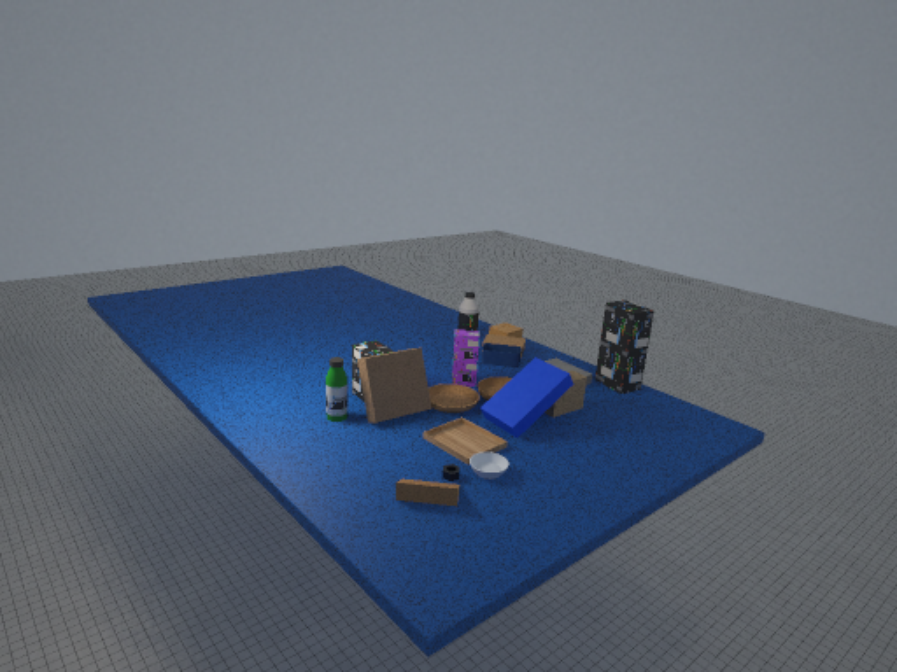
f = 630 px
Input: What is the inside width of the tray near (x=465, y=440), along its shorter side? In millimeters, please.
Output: 113
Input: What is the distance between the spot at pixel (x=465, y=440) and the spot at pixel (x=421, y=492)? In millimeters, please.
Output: 251
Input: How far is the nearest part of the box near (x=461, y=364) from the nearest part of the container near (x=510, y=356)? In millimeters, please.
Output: 126
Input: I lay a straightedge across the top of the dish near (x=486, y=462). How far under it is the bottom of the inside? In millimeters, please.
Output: 17
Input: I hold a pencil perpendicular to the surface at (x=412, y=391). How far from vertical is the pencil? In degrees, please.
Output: 68
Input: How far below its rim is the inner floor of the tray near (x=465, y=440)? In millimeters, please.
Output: 12
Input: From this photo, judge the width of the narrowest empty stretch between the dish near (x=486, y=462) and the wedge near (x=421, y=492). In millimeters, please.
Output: 42
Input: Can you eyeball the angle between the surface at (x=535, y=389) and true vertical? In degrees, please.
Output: 60
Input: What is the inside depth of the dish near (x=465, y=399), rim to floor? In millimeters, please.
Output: 18
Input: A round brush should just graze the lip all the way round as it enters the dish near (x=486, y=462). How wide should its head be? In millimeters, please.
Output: 74
